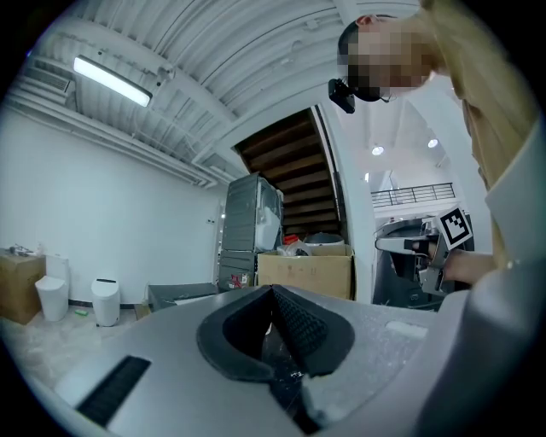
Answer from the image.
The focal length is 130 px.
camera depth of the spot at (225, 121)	1.4 m
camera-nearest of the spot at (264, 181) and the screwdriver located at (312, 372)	Screwdriver not found
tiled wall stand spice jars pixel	Not in the image
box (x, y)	(304, 274)
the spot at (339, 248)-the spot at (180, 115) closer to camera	The spot at (339, 248)
